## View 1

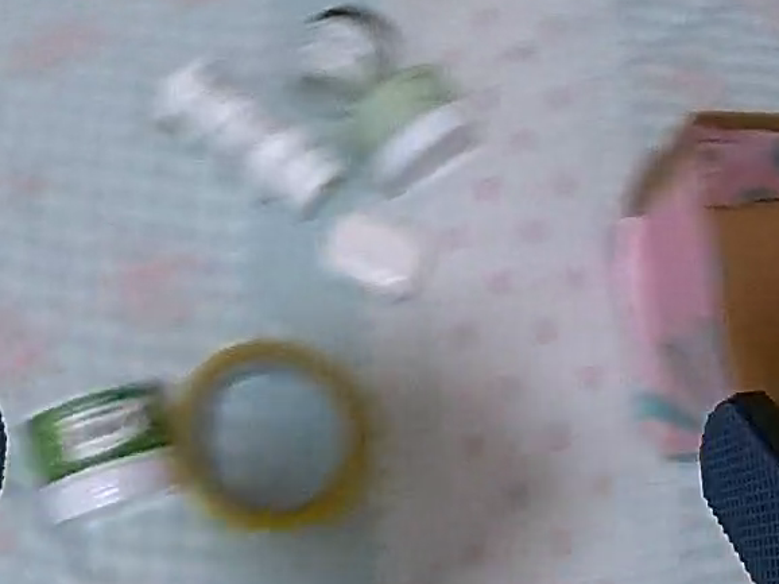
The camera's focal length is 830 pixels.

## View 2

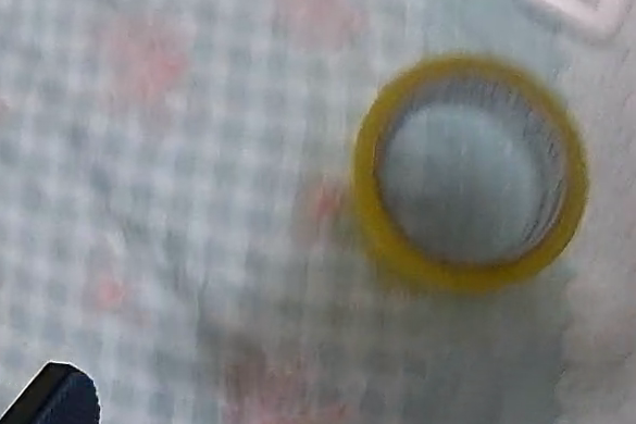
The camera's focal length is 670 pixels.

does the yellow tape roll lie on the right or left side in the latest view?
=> right
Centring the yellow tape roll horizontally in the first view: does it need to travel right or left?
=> right
